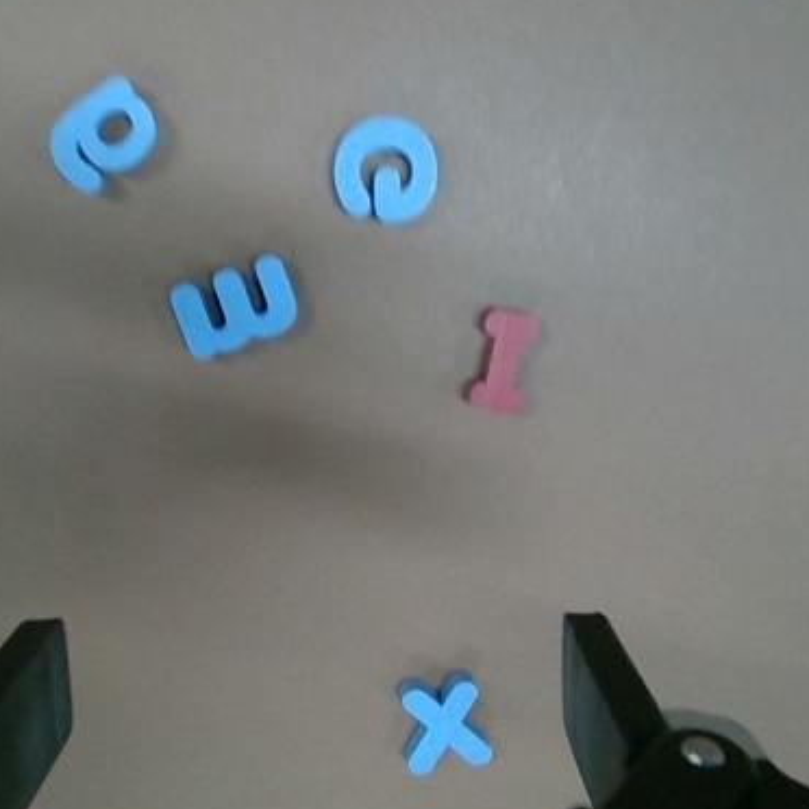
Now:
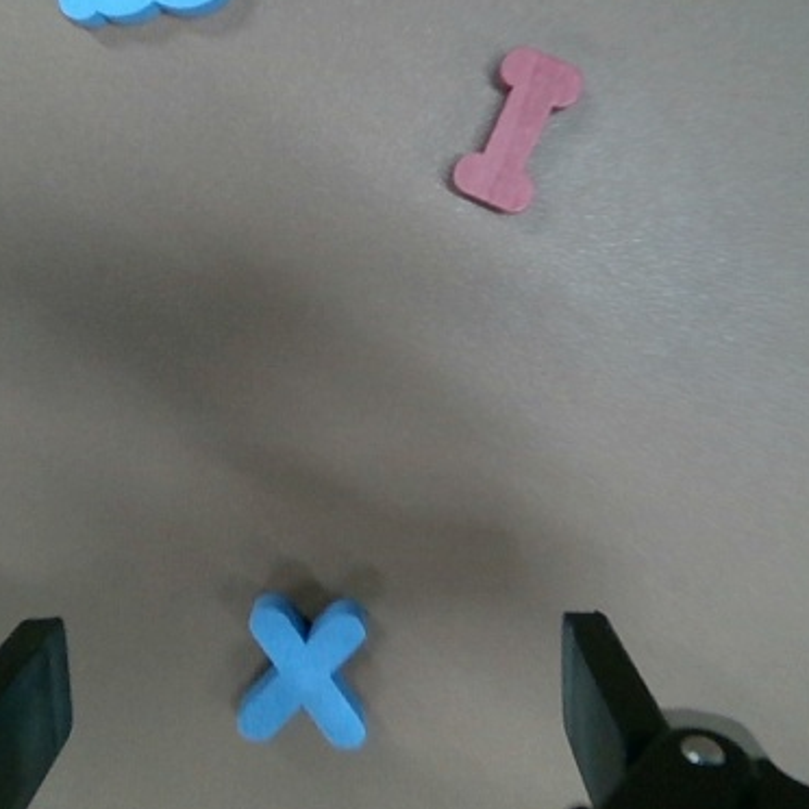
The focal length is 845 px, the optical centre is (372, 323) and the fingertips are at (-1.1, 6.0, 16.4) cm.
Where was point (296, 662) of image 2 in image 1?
[438, 718]
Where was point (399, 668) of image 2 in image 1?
[507, 707]
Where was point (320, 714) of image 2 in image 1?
[461, 747]
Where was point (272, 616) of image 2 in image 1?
[415, 693]
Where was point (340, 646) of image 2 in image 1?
[464, 702]
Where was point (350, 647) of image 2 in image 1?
[470, 701]
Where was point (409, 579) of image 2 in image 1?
[500, 650]
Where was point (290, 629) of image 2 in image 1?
[428, 699]
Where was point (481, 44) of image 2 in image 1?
[466, 311]
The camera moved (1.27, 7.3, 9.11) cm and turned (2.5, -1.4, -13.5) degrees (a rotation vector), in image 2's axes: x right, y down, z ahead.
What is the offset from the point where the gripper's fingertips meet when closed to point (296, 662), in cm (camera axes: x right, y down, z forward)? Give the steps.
Same point in image 1: (438, 718)
Lens distortion: small
Without the rotation = (438, 718) rotated by (-2.5, 1.4, 13.5) degrees = (360, 771)
Shift in y = 771 - 662 = 109 px
Pixels from centre = 771 - 323 = 448 px
Depth = (focal length * move down - pixels from centre * move ahead) / shift = (845 * 7.3 - 448 * 9.11) / 109 = (6168.5 - 4081.28) / 109 = 2087.22 / 109 = 19.1 cm
Right of the camera = (x - centre x) * depth / focal length = (296 - 372) * 19.1 / 845 = -1.7 cm
Down from the camera = (y - centre y) * depth / focal length = (662 - 323) * 19.1 / 845 = 7.7 cm
Offset = (right, down, depth) - fingertips = (-1.7, 7.7, 19.1) - (-1.1, 6.0, 16.4) = (-0.6, 1.7, 2.7) cm
Between the fingers? no
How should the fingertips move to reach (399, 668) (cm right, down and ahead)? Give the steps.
Same point in image 1: (507, 707)
Lens distortion: small
Without the rotation = (507, 707) rotated by (-2.5, 1.4, 13.5) degrees = (431, 777)
Shift in y = 777 - 668 = 109 px
Pixels from centre = 777 - 323 = 454 px
Depth = (focal length * move down - pixels from centre * move ahead) / shift = (845 * 7.3 - 454 * 9.11) / 109 = (6168.5 - 4135.94) / 109 = 2032.56 / 109 = 18.6 cm
Right of the camera = (x - centre x) * depth / focal length = (399 - 372) * 18.6 / 845 = 0.6 cm
Down from the camera = (y - centre y) * depth / focal length = (668 - 323) * 18.6 / 845 = 7.6 cm
Offset = (right, down, depth) - fingertips = (0.6, 7.6, 18.6) - (-1.1, 6.0, 16.4) = (1.7, 1.6, 2.2) cm
Between the fingers? no
